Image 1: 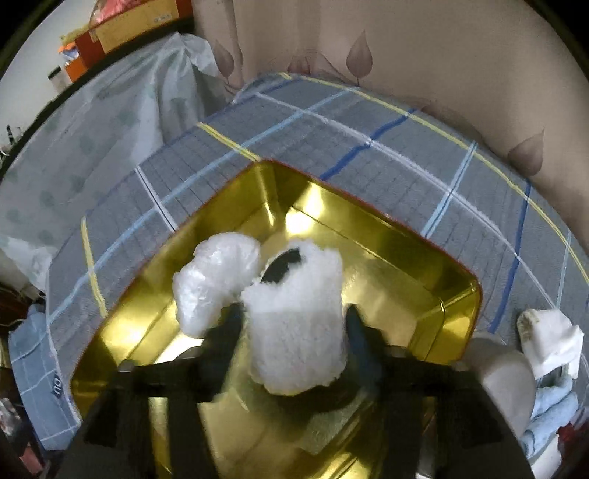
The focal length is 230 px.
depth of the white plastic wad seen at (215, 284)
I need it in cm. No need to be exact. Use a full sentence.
The white plastic wad seen at (215, 284) is at a depth of 12 centimeters.

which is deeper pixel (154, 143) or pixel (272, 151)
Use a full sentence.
In this photo, of pixel (154, 143) and pixel (272, 151), the more distant one is pixel (154, 143).

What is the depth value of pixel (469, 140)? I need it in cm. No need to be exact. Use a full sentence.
Pixel (469, 140) is at a depth of 22 centimeters.

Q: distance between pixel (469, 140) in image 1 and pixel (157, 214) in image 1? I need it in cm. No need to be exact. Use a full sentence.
distance from pixel (469, 140) in image 1 to pixel (157, 214) in image 1 is roughly 40 centimeters

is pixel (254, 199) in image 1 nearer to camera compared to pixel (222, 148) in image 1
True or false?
True.

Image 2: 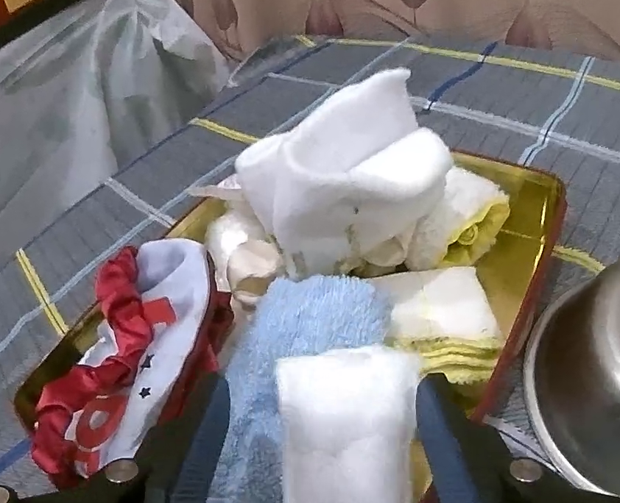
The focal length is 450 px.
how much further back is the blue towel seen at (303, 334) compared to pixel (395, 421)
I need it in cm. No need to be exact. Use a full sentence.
The distance from the camera to the blue towel seen at (303, 334) minus the distance to pixel (395, 421) comes out to 3 centimeters.

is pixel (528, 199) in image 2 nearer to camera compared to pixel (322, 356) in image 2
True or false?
False.

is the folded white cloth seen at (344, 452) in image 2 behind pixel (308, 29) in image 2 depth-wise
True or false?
False.

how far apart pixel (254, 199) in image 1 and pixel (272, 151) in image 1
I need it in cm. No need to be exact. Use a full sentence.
The distance separating pixel (254, 199) in image 1 and pixel (272, 151) in image 1 is roughly 9 centimeters.

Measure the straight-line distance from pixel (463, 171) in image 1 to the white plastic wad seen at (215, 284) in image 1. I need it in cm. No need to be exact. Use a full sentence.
The white plastic wad seen at (215, 284) in image 1 lies at a distance from pixel (463, 171) in image 1 of about 28 centimeters.

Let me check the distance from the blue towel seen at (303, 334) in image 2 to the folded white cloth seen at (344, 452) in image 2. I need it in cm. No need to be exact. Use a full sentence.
distance from the blue towel seen at (303, 334) in image 2 to the folded white cloth seen at (344, 452) in image 2 is roughly 5 centimeters

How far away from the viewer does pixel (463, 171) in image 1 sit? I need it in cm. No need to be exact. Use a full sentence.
From the look of it, pixel (463, 171) in image 1 is 20 centimeters from the camera.

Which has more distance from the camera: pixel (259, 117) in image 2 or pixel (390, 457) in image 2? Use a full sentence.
Of pixel (390, 457) in image 2 and pixel (259, 117) in image 2, the more distant from the viewpoint is pixel (259, 117) in image 2.

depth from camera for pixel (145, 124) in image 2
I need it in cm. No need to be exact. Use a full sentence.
The camera is separated from pixel (145, 124) in image 2 by 79 centimeters.

